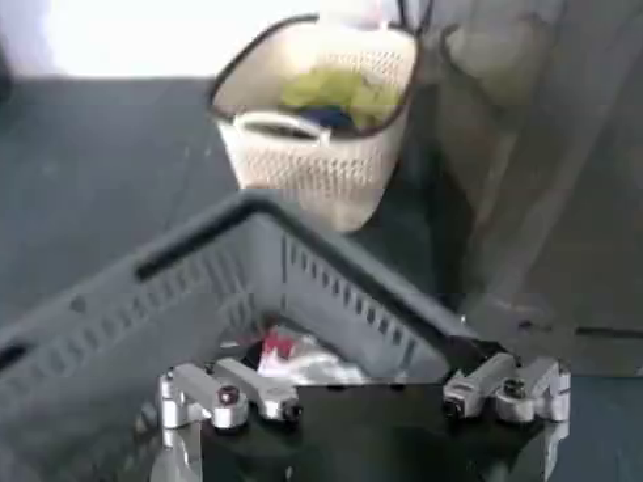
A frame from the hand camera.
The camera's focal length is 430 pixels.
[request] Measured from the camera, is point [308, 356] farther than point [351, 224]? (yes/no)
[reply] no
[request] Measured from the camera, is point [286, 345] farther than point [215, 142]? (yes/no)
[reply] no
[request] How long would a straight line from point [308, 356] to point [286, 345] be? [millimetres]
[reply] 38 mm
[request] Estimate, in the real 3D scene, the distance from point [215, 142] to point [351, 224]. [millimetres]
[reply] 530 mm
